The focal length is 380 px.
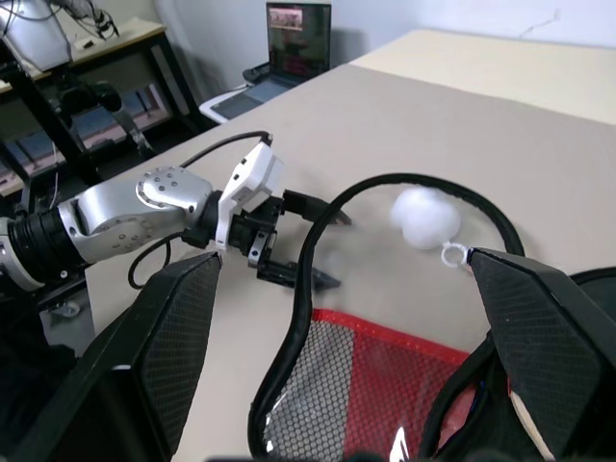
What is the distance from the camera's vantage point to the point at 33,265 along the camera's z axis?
0.300 meters

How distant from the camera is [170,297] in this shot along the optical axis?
0.072m

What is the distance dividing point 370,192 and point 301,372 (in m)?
0.219

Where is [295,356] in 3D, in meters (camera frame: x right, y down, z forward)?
(-0.005, 0.093, 0.282)

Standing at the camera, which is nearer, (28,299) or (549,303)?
(549,303)

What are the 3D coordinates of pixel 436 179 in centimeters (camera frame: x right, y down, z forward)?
(13.4, -5.2, 38.1)

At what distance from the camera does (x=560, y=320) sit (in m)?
0.067

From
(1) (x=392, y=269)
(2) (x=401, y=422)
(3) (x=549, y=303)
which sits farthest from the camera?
(1) (x=392, y=269)

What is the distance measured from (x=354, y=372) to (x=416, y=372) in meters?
0.042

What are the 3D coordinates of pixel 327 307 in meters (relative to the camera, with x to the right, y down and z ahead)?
(0.021, 0.066, 0.329)

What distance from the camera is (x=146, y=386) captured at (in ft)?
0.202

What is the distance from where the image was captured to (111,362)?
5.9cm

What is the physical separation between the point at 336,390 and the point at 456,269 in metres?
0.146

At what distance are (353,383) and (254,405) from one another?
70 mm

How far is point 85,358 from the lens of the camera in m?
0.061

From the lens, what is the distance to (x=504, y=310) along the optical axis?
3.45 inches

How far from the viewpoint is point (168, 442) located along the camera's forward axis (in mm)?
69

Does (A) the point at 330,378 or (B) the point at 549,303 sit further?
(A) the point at 330,378

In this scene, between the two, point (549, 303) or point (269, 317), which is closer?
point (549, 303)

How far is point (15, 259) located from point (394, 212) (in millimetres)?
329

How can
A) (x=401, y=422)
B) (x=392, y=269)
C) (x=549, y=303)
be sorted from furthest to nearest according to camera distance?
(x=392, y=269) → (x=401, y=422) → (x=549, y=303)

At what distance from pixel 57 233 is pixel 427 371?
0.300 metres

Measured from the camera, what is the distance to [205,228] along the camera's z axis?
332 millimetres
